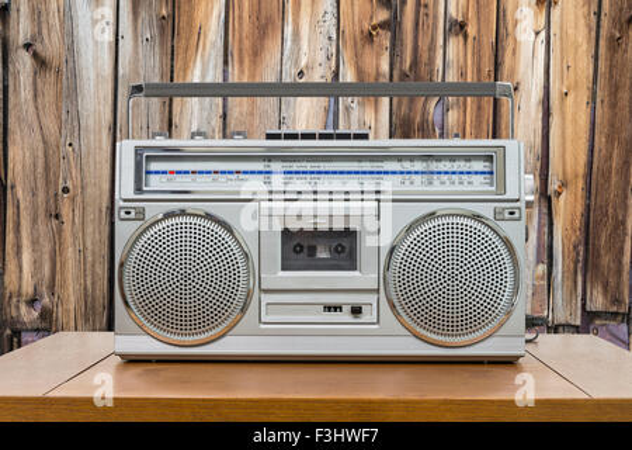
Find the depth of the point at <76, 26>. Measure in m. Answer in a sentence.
The point at <76, 26> sits 1.018 m from the camera.

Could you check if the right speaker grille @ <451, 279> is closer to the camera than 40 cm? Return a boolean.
false

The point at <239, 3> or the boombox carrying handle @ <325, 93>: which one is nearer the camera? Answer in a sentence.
When the point at <239, 3> and the boombox carrying handle @ <325, 93> are compared by distance to the camera, the closer is the boombox carrying handle @ <325, 93>.

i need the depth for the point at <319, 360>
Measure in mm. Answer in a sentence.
The point at <319, 360> has a depth from the camera of 764 mm.

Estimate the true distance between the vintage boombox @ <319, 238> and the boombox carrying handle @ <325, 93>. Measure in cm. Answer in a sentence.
Going straight from the vintage boombox @ <319, 238> to the boombox carrying handle @ <325, 93> covers 15.9 cm.

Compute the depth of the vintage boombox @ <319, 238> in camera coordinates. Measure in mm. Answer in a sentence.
The distance from the camera to the vintage boombox @ <319, 238> is 780 mm.

